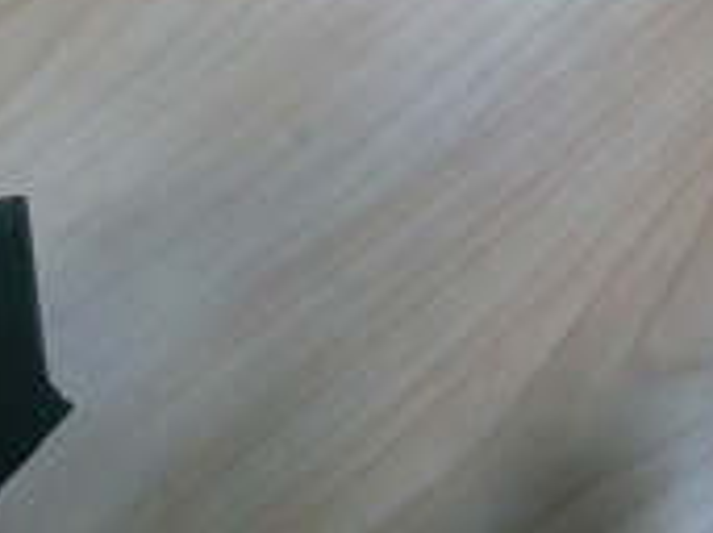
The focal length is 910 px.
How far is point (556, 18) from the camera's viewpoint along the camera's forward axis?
0.152 m

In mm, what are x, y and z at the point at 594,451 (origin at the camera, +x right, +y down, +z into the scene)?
(33, 26, 128)

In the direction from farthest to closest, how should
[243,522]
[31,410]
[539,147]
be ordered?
[539,147] > [243,522] > [31,410]

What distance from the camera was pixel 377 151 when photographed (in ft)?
0.465

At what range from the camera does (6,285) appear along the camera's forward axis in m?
0.081

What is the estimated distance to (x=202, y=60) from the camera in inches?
5.75

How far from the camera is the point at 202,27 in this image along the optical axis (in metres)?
0.148

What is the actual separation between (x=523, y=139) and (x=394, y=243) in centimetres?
2.8

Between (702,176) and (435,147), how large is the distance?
4.3cm

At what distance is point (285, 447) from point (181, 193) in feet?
0.136

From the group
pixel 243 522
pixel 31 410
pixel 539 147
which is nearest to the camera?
pixel 31 410

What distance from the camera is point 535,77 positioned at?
148mm

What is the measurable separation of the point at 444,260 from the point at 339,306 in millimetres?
17

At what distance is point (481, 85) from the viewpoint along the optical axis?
14.7 centimetres

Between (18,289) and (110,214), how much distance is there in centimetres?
5.5

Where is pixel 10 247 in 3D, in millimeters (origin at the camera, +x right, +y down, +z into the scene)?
(-31, -2, 81)

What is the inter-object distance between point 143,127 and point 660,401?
0.289ft

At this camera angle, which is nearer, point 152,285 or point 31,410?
point 31,410

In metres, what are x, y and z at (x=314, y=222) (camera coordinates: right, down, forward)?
(-0.006, -0.007, 0.138)

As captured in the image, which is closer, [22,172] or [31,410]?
[31,410]

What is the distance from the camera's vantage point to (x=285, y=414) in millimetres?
128

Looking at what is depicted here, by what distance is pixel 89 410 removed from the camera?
5.01 inches
